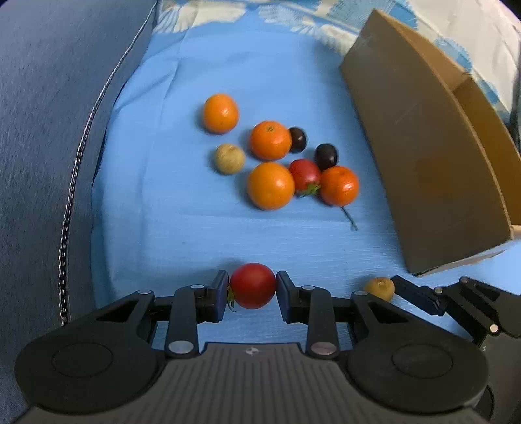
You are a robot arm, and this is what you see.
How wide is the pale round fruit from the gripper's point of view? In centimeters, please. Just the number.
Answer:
2.8
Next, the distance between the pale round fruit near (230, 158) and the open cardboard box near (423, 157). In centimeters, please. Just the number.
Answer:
20.1
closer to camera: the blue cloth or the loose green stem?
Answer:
blue cloth
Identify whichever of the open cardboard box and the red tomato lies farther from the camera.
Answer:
open cardboard box
